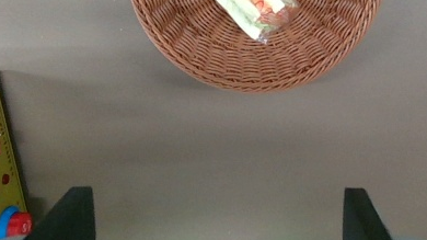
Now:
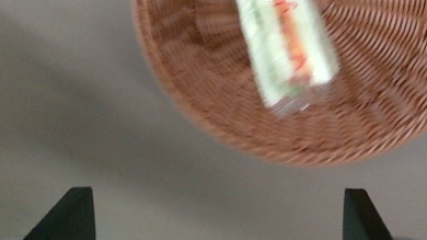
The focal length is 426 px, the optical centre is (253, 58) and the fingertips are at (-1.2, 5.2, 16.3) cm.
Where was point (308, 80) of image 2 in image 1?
[272, 12]
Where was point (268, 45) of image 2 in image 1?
[238, 3]
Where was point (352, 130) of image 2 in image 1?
[329, 41]
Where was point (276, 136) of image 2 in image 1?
[281, 70]
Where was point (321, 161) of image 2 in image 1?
[318, 71]
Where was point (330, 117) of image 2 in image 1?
[312, 41]
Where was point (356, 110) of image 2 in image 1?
[327, 27]
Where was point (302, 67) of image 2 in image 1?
[264, 5]
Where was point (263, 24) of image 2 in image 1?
out of view
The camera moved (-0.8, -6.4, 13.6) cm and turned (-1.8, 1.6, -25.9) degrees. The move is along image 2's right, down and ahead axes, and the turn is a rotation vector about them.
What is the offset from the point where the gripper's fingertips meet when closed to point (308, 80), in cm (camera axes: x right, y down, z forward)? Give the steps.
In image 1: (272, 12)
Lens distortion: small
Corrected for the turn = (272, 12) rotated by (1.8, -1.6, 25.9) degrees = (282, 9)
Shift in y = 9 − 80 = -71 px
Pixels from centre = 9 − 58 = -49 px
Depth = (focal length × move down − pixels from centre × move ahead) / shift = (426 × (-6.4) − (-49) × 13.6) / (-71) = (-2726.4 − (-666.4)) / (-71) = -2060 / (-71) = 29.0 cm
Right of the camera = (x − centre x) × depth / focal length = (308 − 253) × 29.0 / 426 = 3.7 cm
Down from the camera = (y − centre y) × depth / focal length = (80 − 58) × 29.0 / 426 = 1.5 cm
From the fingertips = (right, down, depth) − fingertips = (3.7, 1.5, 29.0) − (-1.2, 5.2, 16.3) = (4.9, -3.7, 12.7) cm
Between the fingers? no
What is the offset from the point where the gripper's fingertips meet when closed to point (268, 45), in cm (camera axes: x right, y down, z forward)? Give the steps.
In image 1: (238, 3)
Lens distortion: small
Corrected for the turn = (238, 3) rotated by (1.8, -1.6, 25.9) degrees = (255, -14)
Shift in y = -14 − 45 = -59 px
Pixels from centre = -14 − 58 = -72 px
Depth = (focal length × move down − pixels from centre × move ahead) / shift = (426 × (-6.4) − (-72) × 13.6) / (-59) = (-2726.4 − (-979.2)) / (-59) = -1747.2 / (-59) = 29.6 cm
Right of the camera = (x − centre x) × depth / focal length = (268 − 253) × 29.6 / 426 = 1.0 cm
Down from the camera = (y − centre y) × depth / focal length = (45 − 58) × 29.6 / 426 = -0.9 cm
From the fingertips = (right, down, depth) − fingertips = (1.0, -0.9, 29.6) − (-1.2, 5.2, 16.3) = (2.2, -6.1, 13.3) cm
Between the fingers? no
